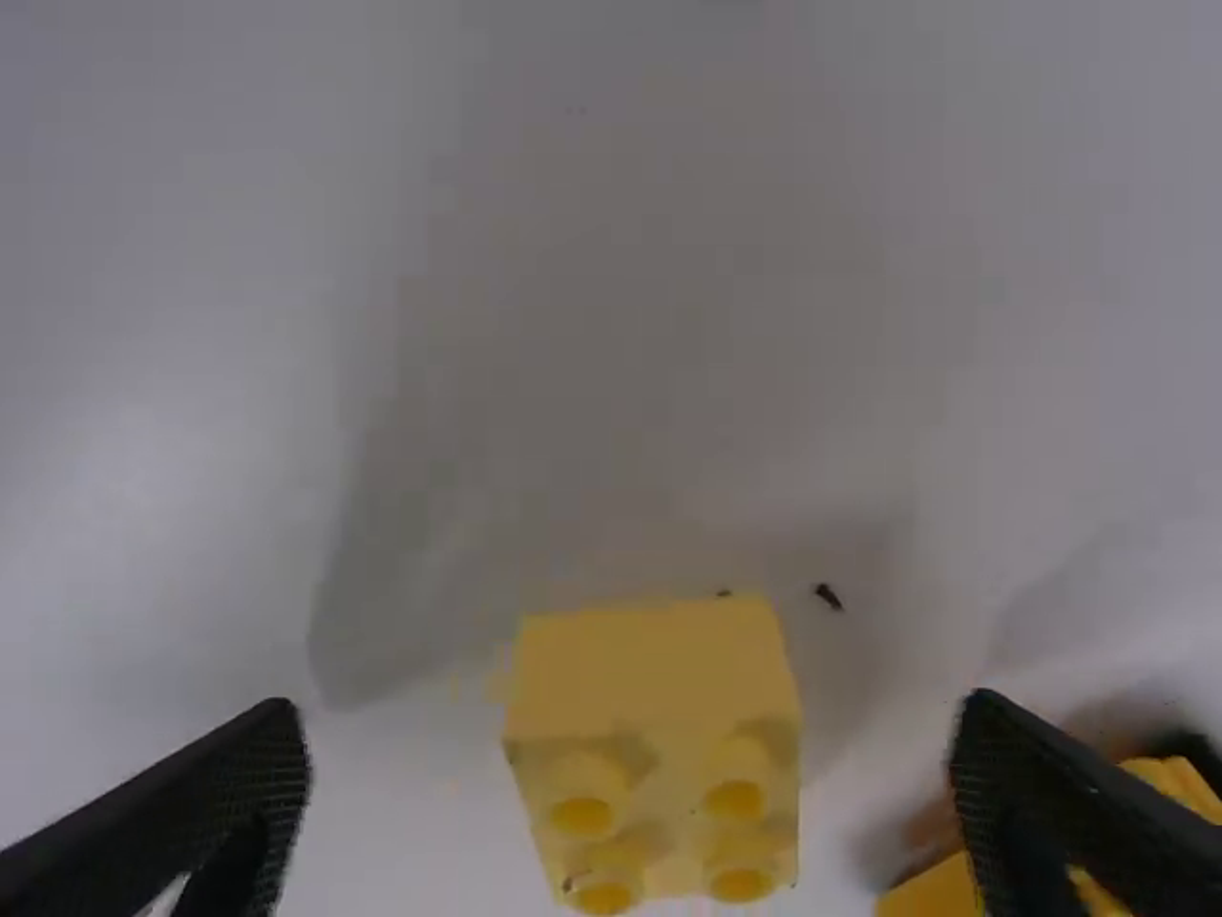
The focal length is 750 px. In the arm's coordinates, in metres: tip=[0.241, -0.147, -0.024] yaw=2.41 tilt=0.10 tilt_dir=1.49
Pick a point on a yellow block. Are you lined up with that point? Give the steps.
Yellow block: at (653, 698)
Spot straight below the gripper: (631, 736)
Error right in the image ≈ 0.002 m
Error up in the image ≈ 0.018 m
Image right, in the arm's axes = (cos(yaw), sin(yaw)) = (cos(2.41), sin(2.41)) = (-0.744, 0.668)
Image up, in the arm's axes = (-sin(yaw), cos(yaw)) = (-0.668, -0.744)
Move = error right × image right + error up × image up = 0.002 × (-0.744, 0.668) + 0.018 × (-0.668, -0.744) = (-0.014, -0.012) m
Target = tip + move = (0.241, -0.147) + (-0.014, -0.012) = (0.227, -0.159) m
Distance to move = √((-0.014)² + (-0.012)²) = 0.018 m
Lined up (within 0.02 m)? 0.018 < 0.02, so yes
